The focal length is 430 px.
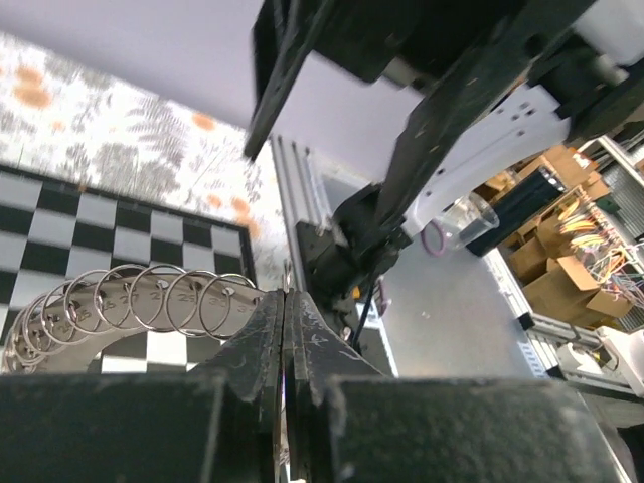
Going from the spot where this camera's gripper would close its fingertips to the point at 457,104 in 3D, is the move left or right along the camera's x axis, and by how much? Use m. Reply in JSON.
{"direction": "right", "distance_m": 0.059}

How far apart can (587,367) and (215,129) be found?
2.698 ft

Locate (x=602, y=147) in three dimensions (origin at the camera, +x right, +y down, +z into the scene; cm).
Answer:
(245.6, -82.7, 393.1)

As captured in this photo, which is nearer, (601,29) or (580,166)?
(601,29)

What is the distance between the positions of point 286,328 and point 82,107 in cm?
56.2

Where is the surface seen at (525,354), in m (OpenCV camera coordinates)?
(0.360, 0.201, 0.783)

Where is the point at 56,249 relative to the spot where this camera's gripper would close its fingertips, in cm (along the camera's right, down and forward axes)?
(-22.7, -1.4, 22.5)

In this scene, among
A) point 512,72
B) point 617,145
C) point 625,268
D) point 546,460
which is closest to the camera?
point 546,460

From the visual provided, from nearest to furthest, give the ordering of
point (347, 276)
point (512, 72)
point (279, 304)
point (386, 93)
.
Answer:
1. point (279, 304)
2. point (512, 72)
3. point (347, 276)
4. point (386, 93)

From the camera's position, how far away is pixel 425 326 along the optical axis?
659 mm

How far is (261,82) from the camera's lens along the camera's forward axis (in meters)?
0.173

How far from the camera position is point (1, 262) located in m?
0.337

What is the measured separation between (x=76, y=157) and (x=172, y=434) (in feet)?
1.765

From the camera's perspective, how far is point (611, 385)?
2.806 ft

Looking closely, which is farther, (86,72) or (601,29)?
(86,72)

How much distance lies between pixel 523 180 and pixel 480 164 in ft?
1.499

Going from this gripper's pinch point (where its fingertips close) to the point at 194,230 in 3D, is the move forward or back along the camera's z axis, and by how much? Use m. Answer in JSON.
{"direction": "forward", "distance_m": 0.337}

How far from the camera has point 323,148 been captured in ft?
2.704

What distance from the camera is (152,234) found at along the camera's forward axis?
44.7 cm

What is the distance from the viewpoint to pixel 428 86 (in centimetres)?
20.2

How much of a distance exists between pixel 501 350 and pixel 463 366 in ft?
0.429

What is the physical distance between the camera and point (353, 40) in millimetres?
189

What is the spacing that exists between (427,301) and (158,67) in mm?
556

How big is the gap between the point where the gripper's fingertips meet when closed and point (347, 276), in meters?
0.398

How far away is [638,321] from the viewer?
3021mm

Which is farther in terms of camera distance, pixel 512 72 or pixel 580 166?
pixel 580 166

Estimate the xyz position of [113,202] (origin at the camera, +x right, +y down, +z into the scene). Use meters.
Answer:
(-0.221, -0.041, 0.444)
